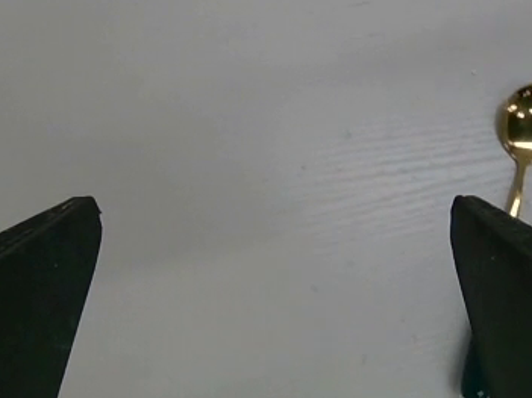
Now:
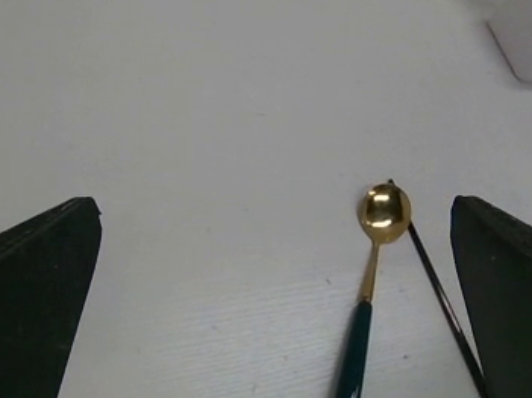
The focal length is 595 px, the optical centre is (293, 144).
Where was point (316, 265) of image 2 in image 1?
[439, 201]
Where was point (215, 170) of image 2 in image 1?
[309, 88]
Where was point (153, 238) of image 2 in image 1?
[239, 184]
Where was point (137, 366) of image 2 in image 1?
[230, 337]
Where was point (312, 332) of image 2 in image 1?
[436, 286]
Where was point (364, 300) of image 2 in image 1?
hidden
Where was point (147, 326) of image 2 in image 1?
[239, 290]
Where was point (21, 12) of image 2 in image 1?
out of view
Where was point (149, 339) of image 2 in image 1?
[241, 306]
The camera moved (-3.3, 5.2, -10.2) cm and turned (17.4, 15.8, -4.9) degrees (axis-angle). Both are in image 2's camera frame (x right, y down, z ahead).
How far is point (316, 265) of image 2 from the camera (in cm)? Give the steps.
In image 1: (439, 201)
Lens distortion: small
With the camera's turn undone = (439, 201) rotated by (-17.4, -15.8, 4.9) degrees = (262, 397)
Disparity in y = 397 - 265 = 132 px
Pixels from centre = 397 - 144 = 253 px
Depth = (focal length × move down - pixels from centre × move ahead) / disparity = (595 × 5.2 - 253 × (-10.2)) / 132 = (3094 - (-2580.6)) / 132 = 5674.6 / 132 = 43.0 cm
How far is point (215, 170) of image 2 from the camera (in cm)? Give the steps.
In image 1: (309, 88)
Lens distortion: small
With the camera's turn undone = (309, 88) rotated by (-17.4, -15.8, 4.9) degrees = (136, 267)
Disparity in y = 267 - 170 = 97 px
Pixels from centre = 267 - 144 = 123 px
Depth = (focal length × move down - pixels from centre × move ahead) / disparity = (595 × 5.2 - 123 × (-10.2)) / 97 = (3094 - (-1254.6)) / 97 = 4348.6 / 97 = 44.8 cm
